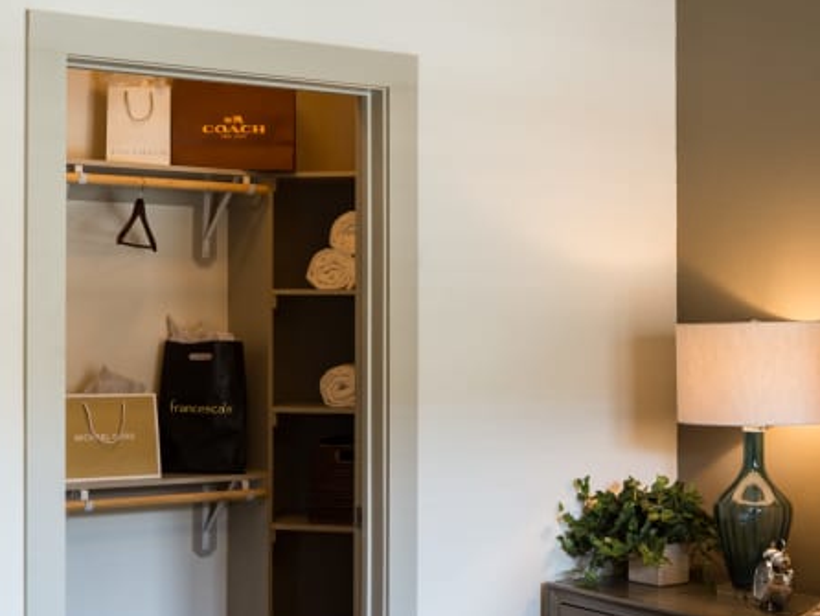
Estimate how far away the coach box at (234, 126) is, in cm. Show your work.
Edge pixels: (171, 124), (296, 124)
Real size: about 37.1 cm
Size in the image = 296 - 171 = 125 px
Focal length: about 1580 px
Distance from the camera = focal length * real size / size in the image = 1580 * 37.1 / 125 = 468.9 cm
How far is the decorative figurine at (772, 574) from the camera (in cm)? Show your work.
Edge pixels: (776, 544), (770, 613)
Real size: about 16.5 cm
Size in the image = sqrt((776 - 770)^2 + (613 - 544)^2) = 69 px
Distance from the camera = focal length * real size / size in the image = 1580 * 16.5 / 69 = 377.8 cm
